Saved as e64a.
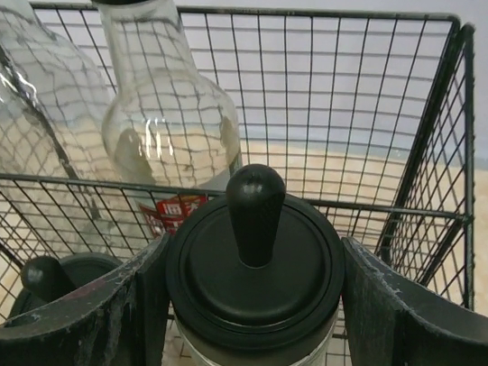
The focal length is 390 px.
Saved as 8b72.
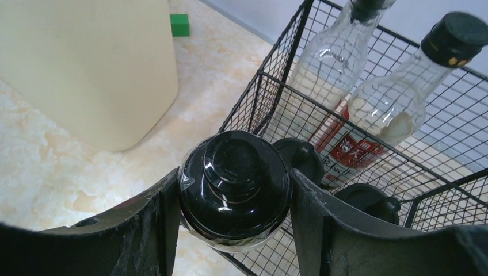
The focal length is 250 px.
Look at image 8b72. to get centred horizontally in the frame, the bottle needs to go left.
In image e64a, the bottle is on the left.
